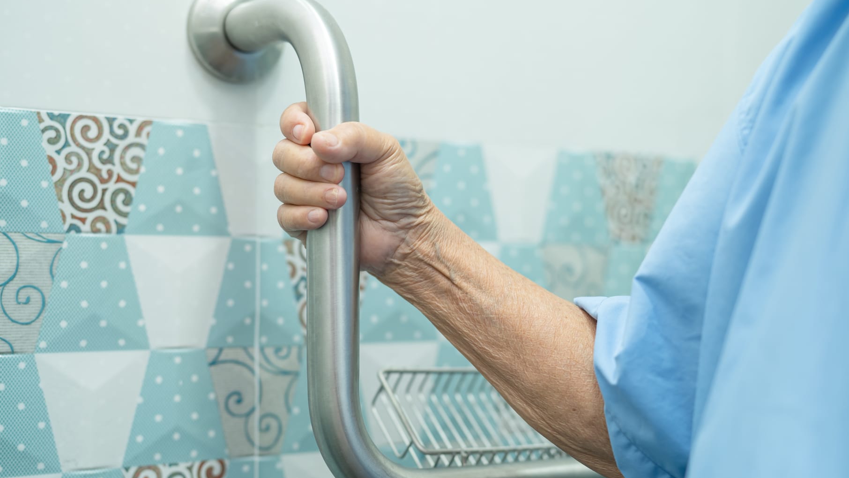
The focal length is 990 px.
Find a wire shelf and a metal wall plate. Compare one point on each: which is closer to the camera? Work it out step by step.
Wire shelf: at (451, 420), depth ~ 92.5 cm
Metal wall plate: at (216, 36), depth ~ 79.4 cm
Compare the depths: 79.4 < 92.5
Closer: metal wall plate
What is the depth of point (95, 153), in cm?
77.9
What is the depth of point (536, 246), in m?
0.974
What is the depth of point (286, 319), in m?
0.853
